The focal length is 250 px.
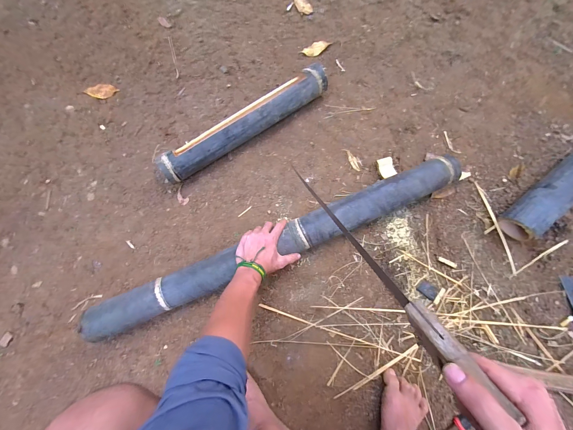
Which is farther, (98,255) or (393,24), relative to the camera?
(393,24)

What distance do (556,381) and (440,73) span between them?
0.815 metres

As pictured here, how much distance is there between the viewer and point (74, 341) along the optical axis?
610 millimetres

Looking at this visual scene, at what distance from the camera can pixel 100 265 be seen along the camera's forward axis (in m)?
0.641

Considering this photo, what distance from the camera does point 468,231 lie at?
0.631m

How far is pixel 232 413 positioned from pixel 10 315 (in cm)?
74.3

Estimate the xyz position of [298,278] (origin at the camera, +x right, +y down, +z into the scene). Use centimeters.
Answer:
(3.0, 16.5, 63.5)

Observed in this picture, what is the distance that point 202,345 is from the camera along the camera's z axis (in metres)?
0.287

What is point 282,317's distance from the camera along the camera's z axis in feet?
1.989

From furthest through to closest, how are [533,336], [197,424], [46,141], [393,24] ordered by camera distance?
[393,24]
[46,141]
[533,336]
[197,424]

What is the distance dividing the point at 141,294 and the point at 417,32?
3.504 ft

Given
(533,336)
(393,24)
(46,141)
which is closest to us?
(533,336)

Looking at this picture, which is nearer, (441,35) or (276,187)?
(276,187)

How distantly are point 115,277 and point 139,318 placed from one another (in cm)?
17.0

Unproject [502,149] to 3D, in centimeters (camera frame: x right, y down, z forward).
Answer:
(60.1, -18.3, 68.4)

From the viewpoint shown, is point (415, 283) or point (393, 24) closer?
point (415, 283)

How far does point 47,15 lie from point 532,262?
5.363 feet

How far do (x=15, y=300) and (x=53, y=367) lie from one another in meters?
0.197

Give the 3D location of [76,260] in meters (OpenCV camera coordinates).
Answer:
(-0.549, 0.118, 0.643)

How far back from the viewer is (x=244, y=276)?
0.477 meters

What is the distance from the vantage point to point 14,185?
0.689 metres

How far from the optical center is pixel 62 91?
2.463 ft

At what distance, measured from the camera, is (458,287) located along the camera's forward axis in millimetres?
601
